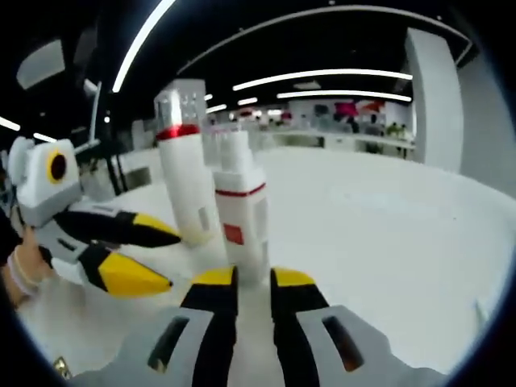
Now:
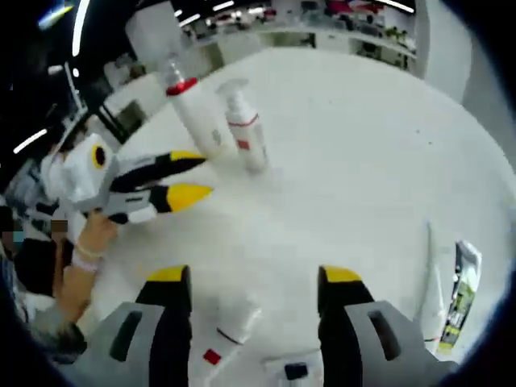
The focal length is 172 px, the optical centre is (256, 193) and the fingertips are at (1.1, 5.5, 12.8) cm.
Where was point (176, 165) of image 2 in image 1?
[139, 233]
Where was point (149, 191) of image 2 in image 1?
[87, 246]
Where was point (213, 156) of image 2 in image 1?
[193, 243]
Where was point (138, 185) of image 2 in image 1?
[93, 239]
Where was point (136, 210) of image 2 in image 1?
[61, 259]
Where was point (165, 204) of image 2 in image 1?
[97, 274]
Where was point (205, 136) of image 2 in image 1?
[188, 209]
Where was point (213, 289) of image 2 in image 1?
out of view
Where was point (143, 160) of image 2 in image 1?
[105, 209]
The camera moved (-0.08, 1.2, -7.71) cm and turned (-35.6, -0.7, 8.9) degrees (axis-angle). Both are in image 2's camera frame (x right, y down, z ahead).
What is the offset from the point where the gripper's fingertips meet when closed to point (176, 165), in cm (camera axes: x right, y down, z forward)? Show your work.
In image 1: (139, 233)
Lens distortion: too large to triangulate
Depth by eye ≈ 20.4 cm
Right of the camera ≈ -10.3 cm
Down from the camera ≈ -3.6 cm
Offset = (right, down, depth) - fingertips = (-10.3, -3.6, 20.4) - (1.1, 5.5, 12.8) = (-11.4, -9.1, 7.6) cm
Between the fingers? no
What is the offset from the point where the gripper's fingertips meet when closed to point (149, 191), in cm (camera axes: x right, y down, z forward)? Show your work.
In image 1: (87, 246)
Lens distortion: too large to triangulate
Depth by eye ≈ 16.5 cm
Right of the camera ≈ -11.9 cm
Down from the camera ≈ -0.2 cm
Offset = (right, down, depth) - fingertips = (-11.9, -0.2, 16.5) - (1.1, 5.5, 12.8) = (-13.0, -5.7, 3.7) cm
Between the fingers? no
